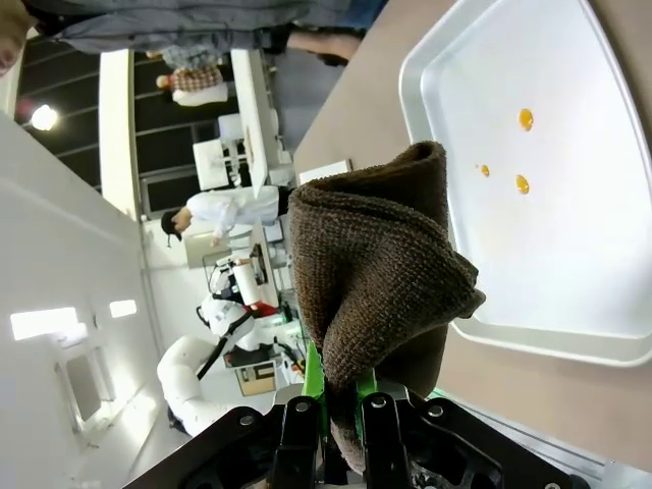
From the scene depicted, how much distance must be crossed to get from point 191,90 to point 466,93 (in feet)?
16.390

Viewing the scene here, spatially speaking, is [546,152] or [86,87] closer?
[546,152]

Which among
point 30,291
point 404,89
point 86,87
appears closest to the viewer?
point 404,89

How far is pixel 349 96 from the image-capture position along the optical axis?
2.218ft

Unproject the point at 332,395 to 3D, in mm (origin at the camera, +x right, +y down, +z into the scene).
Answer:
(2, 51, 126)

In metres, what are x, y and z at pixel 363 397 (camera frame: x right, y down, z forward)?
(0.012, 0.047, 0.112)

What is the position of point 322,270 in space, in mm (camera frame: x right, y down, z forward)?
(-1, 7, 129)

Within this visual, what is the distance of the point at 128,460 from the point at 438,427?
3695 millimetres

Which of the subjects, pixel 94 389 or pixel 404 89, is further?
pixel 94 389

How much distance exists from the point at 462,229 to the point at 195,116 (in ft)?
20.478

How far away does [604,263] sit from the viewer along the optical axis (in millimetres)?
243

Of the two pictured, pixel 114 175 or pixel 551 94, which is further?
pixel 114 175

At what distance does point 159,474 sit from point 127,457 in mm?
3674

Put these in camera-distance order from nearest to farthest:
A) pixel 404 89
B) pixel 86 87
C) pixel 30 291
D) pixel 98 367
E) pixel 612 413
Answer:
pixel 612 413 → pixel 404 89 → pixel 30 291 → pixel 98 367 → pixel 86 87

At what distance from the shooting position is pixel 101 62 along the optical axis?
4871mm

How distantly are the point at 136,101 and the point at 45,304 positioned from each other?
445.5 centimetres

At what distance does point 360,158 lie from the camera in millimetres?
694

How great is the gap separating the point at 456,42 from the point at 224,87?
16.356 ft

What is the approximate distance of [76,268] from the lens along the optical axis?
2.961 metres

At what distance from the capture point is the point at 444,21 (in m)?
0.336

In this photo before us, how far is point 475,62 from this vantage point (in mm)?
338

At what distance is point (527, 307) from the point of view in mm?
344

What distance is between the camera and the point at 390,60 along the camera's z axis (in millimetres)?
502
